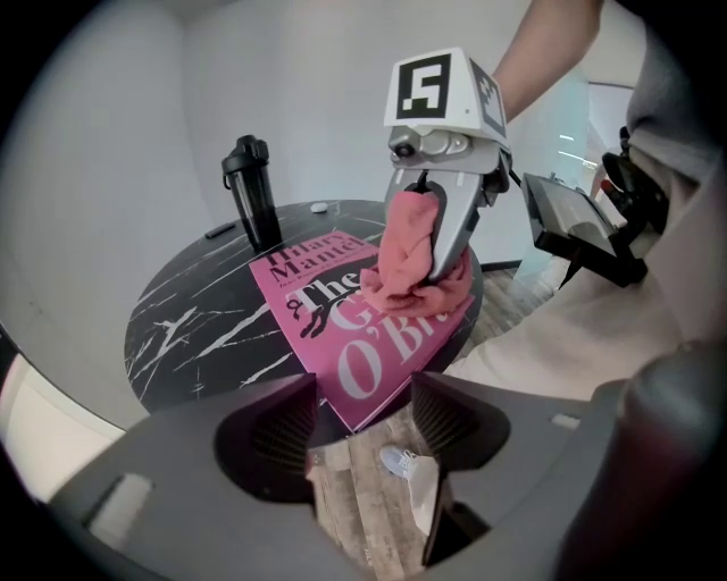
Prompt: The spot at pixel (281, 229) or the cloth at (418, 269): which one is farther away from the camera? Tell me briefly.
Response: Looks like the spot at pixel (281, 229).

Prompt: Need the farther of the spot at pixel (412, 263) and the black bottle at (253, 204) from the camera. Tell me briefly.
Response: The black bottle at (253, 204).

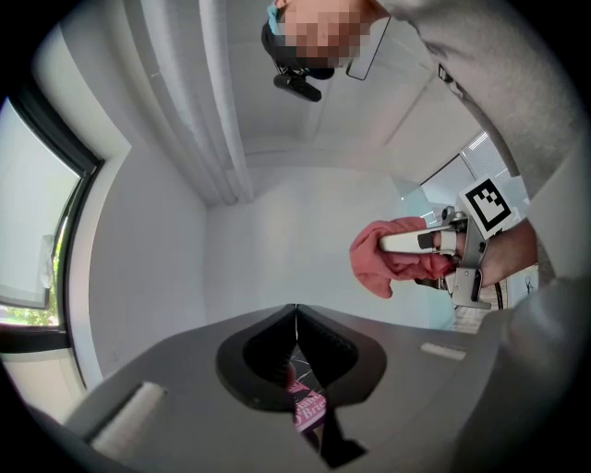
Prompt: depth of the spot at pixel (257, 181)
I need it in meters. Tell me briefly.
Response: Depth: 1.433 meters.

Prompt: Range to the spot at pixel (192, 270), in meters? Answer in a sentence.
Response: It's 0.983 meters away.

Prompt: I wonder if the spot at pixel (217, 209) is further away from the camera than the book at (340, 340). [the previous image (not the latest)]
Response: yes

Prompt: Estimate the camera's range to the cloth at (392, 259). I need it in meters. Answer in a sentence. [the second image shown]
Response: The depth is 0.174 meters.

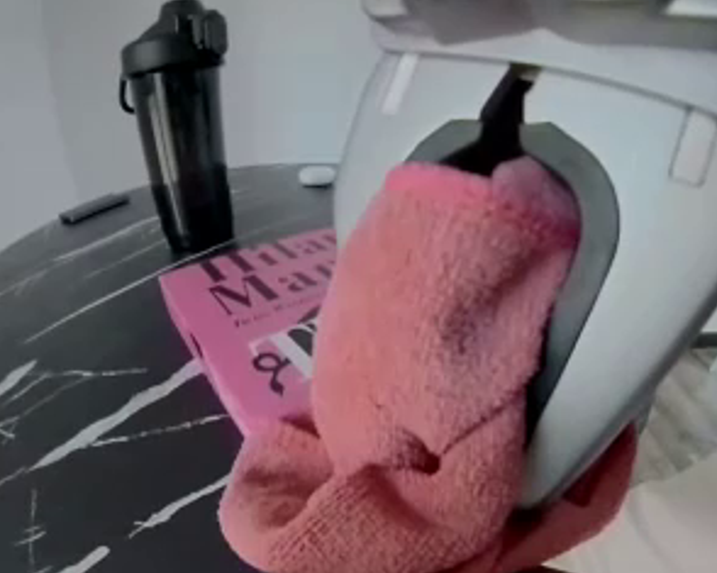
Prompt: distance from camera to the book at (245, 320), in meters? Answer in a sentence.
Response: That's 0.186 meters.

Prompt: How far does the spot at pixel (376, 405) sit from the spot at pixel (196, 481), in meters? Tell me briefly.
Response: Roughly 0.104 meters in a straight line.

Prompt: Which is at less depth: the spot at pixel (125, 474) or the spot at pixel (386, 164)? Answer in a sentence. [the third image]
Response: It looks like the spot at pixel (386, 164) is nearer.

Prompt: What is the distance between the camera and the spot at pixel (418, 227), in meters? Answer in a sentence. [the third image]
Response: It's 0.074 meters away.

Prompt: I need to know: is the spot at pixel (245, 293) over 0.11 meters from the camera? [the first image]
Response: yes

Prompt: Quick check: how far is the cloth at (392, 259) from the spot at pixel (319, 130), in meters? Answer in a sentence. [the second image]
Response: I get 1.664 meters.

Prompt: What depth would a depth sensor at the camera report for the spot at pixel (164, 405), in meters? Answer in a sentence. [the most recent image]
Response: That's 0.174 meters.

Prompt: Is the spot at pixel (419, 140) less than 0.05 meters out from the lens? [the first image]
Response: no

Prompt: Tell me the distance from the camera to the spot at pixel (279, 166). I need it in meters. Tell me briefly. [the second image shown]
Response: Around 1.519 meters.

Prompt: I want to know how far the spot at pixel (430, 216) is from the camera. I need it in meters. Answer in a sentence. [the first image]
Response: Its depth is about 0.132 meters.

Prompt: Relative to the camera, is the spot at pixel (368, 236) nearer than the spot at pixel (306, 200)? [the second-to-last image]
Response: yes

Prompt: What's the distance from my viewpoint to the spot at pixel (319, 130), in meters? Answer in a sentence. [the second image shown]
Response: The camera is 1.311 meters from the spot at pixel (319, 130).

